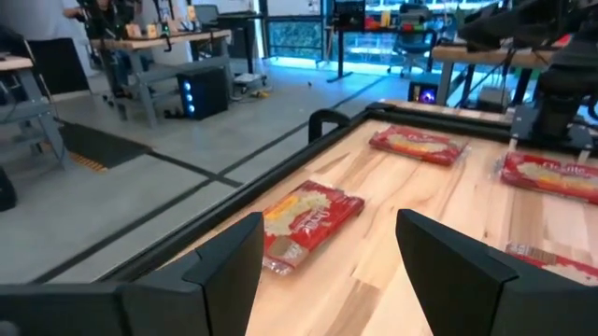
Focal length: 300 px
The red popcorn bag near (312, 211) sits 30.7 cm from the gripper's fingertips.
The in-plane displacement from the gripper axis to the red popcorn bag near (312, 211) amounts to 0.3 cm to the right and 13.9 cm down.
